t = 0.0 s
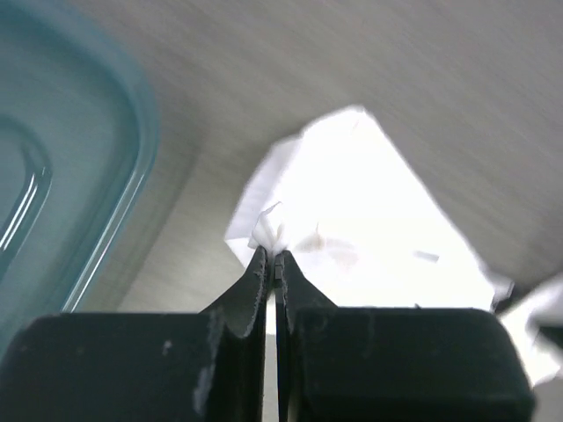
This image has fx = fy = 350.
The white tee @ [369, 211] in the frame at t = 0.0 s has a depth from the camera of 347mm.
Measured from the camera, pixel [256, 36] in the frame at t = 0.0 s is 325mm away.
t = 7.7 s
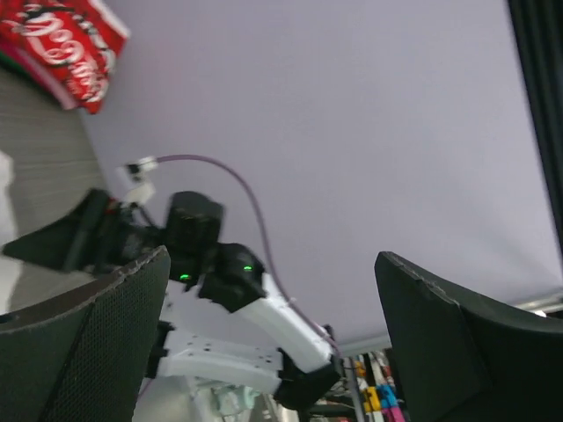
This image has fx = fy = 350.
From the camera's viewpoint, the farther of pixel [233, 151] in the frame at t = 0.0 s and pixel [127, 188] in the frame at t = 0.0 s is pixel [233, 151] in the frame at t = 0.0 s.
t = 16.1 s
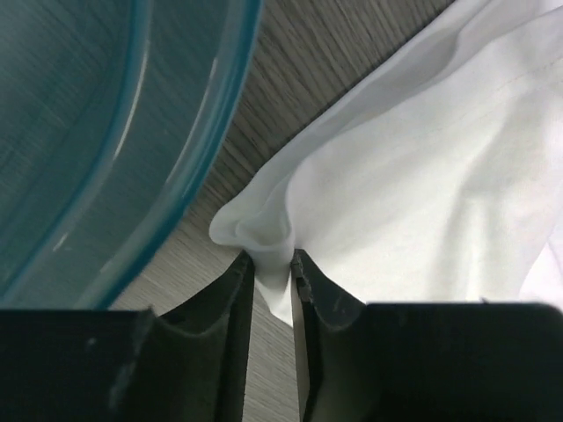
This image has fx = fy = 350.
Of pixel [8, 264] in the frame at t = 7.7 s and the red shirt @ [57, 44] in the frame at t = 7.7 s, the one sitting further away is the red shirt @ [57, 44] in the frame at t = 7.7 s.
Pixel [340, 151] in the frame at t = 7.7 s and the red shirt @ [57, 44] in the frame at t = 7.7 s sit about 550mm from each other.
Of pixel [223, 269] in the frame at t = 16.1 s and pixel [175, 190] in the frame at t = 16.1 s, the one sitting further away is pixel [223, 269] in the frame at t = 16.1 s.
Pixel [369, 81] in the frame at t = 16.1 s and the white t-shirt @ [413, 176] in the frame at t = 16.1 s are 42mm apart.
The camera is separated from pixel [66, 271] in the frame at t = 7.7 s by 372mm.
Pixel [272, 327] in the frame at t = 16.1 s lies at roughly 179mm from the camera.
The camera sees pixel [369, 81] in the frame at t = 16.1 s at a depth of 122mm.
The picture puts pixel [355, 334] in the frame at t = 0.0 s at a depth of 32mm.
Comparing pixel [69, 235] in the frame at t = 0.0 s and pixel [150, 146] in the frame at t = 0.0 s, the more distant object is pixel [69, 235] in the frame at t = 0.0 s.
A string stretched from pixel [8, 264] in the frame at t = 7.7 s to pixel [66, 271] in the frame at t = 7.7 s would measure 193mm.
